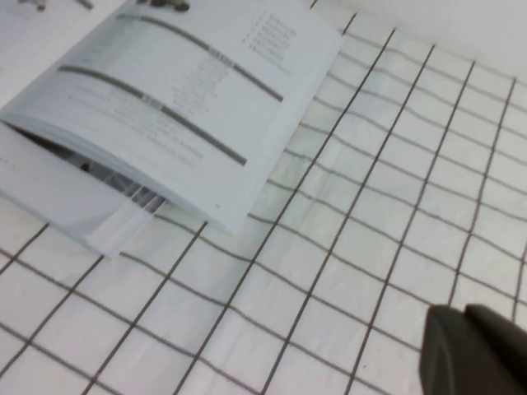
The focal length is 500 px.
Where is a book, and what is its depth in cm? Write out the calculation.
Position in the image: (170, 104)
Opposite edges: (64, 52), (273, 168)
Apparent span = √((273 - 64)² + (168 - 52)²) = 239 px
Real span ≈ 20.9 cm
Distance from the camera = focal length × real span / apparent span = 500 × 20.9 / 239 = 43.7 cm
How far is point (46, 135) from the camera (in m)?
0.39
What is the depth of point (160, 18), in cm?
47.1
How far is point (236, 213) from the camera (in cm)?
39.9
